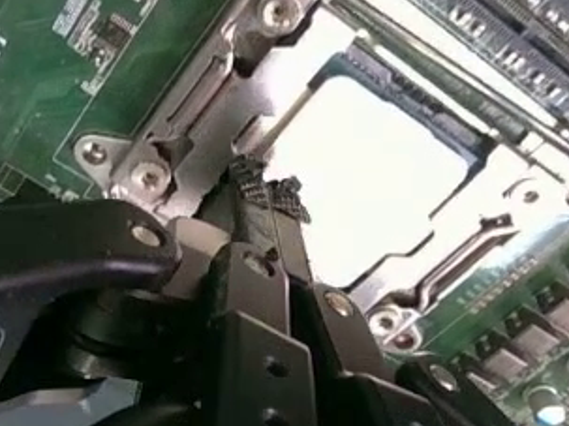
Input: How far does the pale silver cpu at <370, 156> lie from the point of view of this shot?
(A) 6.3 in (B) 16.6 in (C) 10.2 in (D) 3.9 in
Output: (A) 6.3 in
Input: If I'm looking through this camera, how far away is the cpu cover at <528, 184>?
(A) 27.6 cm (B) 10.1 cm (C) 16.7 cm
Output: (C) 16.7 cm
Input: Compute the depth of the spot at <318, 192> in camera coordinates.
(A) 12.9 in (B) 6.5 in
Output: (B) 6.5 in
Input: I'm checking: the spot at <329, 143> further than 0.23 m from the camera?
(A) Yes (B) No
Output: (B) No
